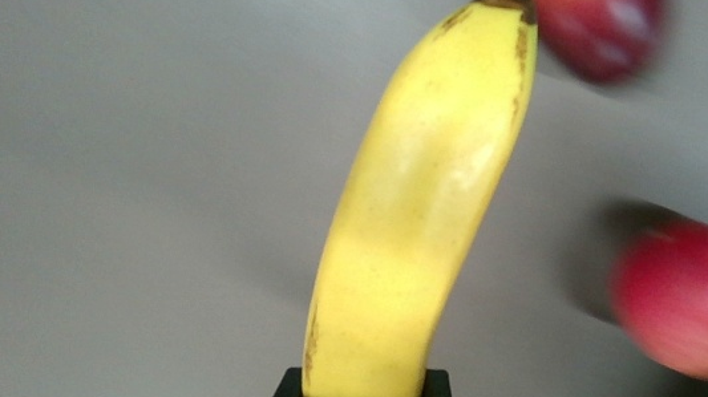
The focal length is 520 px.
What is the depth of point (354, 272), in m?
0.127
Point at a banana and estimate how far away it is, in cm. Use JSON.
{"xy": [444, 128], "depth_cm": 11.3}
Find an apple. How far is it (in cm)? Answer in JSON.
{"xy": [699, 300], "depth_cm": 24.4}
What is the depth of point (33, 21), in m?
0.349
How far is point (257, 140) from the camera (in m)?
0.339
